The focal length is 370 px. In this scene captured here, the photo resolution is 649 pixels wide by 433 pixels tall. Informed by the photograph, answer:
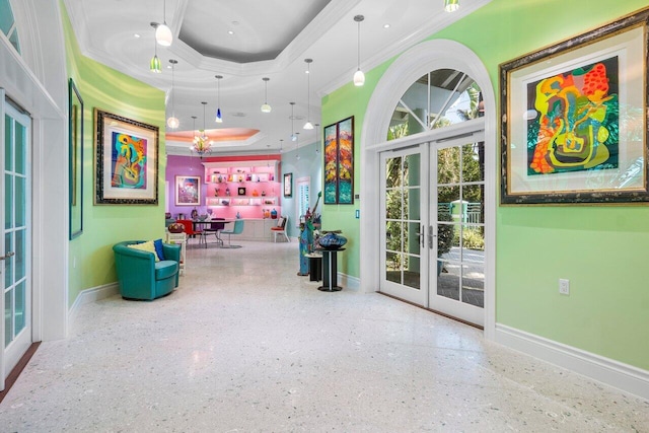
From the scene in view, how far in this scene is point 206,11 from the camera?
14.8 ft

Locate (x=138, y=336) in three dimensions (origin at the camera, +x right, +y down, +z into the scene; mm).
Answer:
(-1856, 1193, 3664)

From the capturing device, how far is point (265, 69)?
227 inches

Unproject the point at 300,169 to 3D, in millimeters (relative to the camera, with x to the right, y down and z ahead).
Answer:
(-820, -1606, 12648)

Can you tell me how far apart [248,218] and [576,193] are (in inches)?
473

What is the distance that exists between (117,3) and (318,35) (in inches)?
87.3

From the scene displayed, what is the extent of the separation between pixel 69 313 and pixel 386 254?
3.98 metres

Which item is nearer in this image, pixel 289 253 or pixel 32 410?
pixel 32 410

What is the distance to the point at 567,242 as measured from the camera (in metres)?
2.92

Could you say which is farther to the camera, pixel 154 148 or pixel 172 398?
pixel 154 148

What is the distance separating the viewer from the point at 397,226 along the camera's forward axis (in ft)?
17.0

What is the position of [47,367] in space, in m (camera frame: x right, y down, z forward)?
(-2.22, 1.21, 2.94)

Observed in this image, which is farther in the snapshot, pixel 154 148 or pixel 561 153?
pixel 154 148

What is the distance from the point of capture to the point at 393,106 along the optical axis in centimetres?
515

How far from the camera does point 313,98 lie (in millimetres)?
7039

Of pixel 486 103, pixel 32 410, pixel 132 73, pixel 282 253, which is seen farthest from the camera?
pixel 282 253

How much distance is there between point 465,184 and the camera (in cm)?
412

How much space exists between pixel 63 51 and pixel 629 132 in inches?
184

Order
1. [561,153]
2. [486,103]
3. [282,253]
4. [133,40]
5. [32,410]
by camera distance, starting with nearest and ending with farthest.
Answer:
[32,410] → [561,153] → [486,103] → [133,40] → [282,253]

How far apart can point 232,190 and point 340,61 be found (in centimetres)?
970

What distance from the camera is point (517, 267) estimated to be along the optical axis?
3.31 meters

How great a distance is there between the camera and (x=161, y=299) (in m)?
5.08

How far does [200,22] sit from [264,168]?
362 inches
